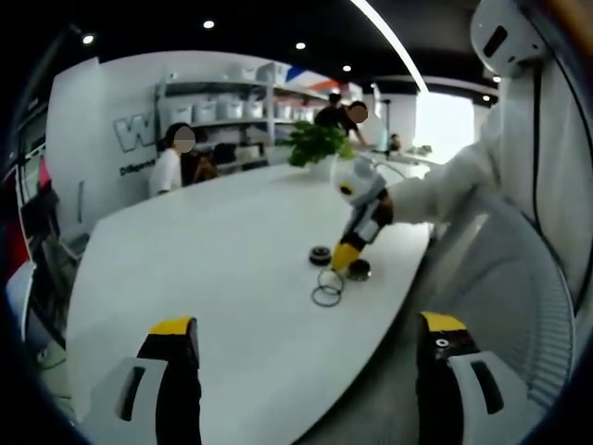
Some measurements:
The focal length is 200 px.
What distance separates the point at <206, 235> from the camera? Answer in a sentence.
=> The point at <206, 235> sits about 46.6 centimeters away.
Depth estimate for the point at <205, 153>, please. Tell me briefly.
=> 158.3 centimeters.
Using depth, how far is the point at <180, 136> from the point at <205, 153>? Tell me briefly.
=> Close to 46.4 centimeters.
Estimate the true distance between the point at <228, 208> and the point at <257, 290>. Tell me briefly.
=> ~42.7 centimeters
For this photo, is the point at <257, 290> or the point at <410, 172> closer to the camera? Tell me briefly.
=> The point at <257, 290>, by the look of it.
